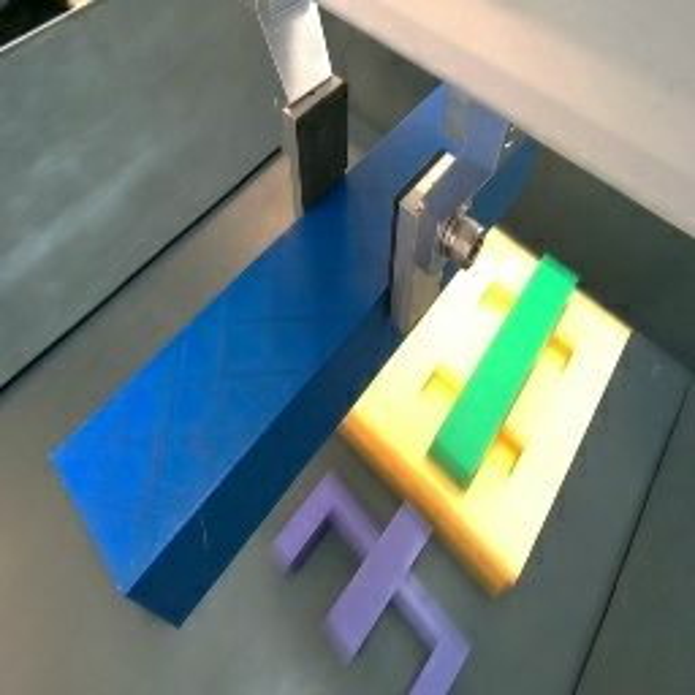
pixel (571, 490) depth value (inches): 16
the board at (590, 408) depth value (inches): 15
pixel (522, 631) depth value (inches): 14
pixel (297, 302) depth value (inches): 5
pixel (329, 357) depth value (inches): 5
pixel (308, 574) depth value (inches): 15
